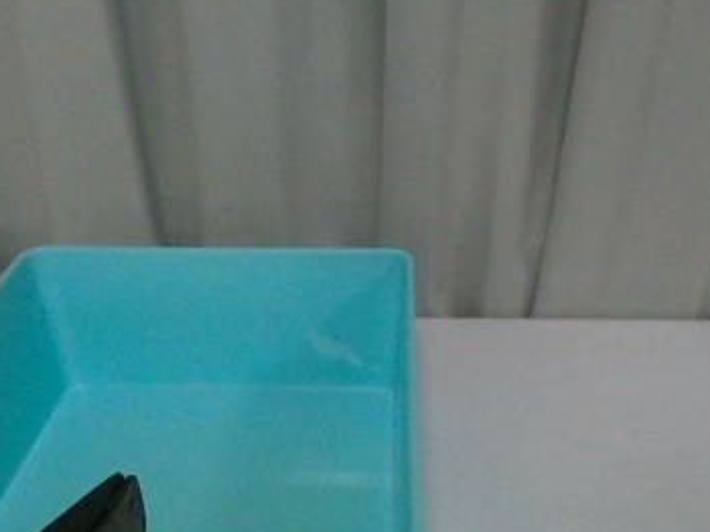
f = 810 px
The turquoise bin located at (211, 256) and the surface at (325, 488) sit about 159 mm from each other.
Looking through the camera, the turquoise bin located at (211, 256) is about 511 mm away.
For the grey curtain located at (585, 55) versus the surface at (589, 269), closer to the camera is the grey curtain located at (585, 55).
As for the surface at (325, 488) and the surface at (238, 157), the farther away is the surface at (238, 157).
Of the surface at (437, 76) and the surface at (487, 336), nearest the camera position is the surface at (437, 76).
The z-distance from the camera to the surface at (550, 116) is 541 mm.
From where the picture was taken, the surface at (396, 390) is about 536 mm away.
